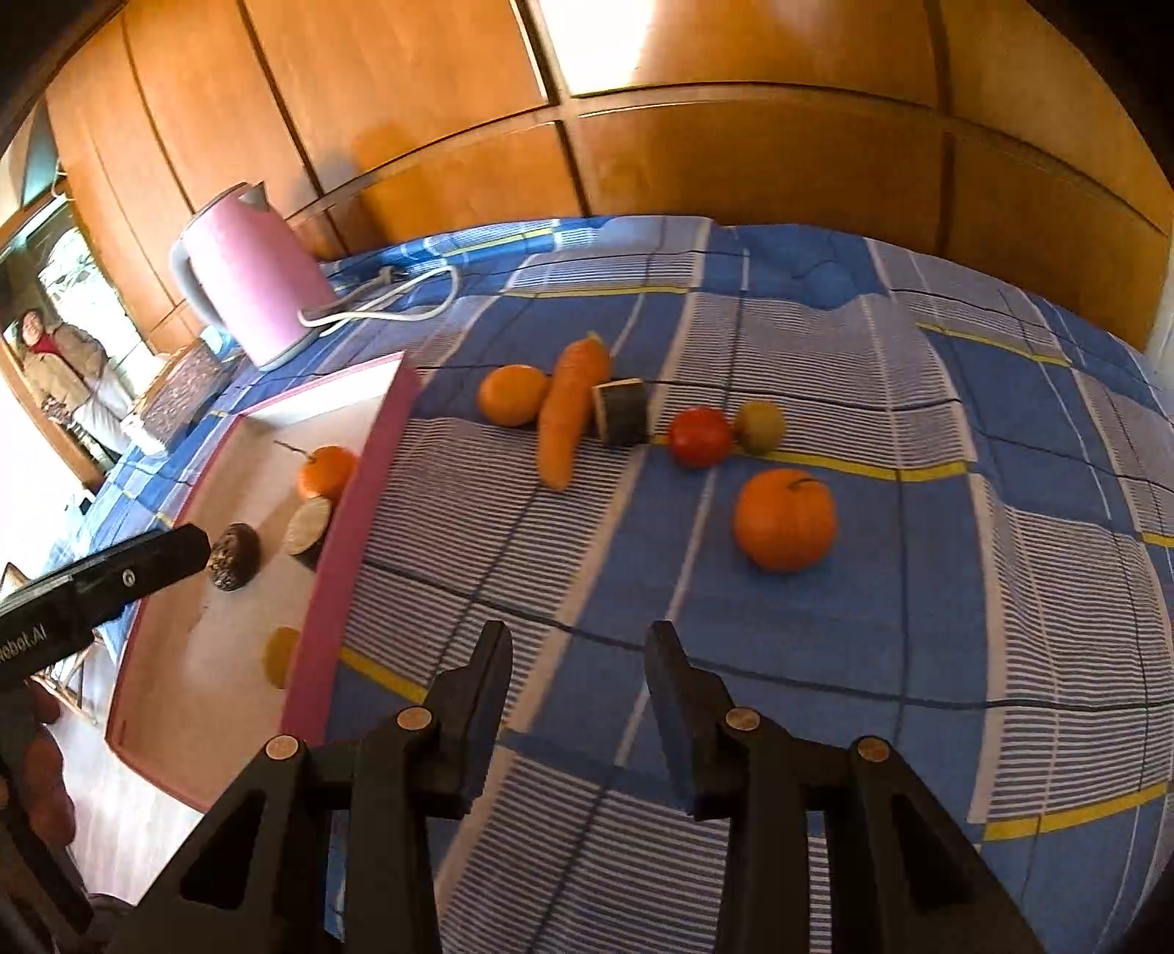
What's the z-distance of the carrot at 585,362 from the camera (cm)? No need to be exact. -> 24 cm.
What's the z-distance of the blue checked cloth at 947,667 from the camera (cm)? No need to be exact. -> 12 cm.
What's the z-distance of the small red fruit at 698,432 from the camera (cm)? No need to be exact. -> 19 cm.
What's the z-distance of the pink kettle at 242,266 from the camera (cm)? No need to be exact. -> 36 cm.
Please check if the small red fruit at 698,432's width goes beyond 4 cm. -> Nope.
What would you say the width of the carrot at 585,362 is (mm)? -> 25 mm.
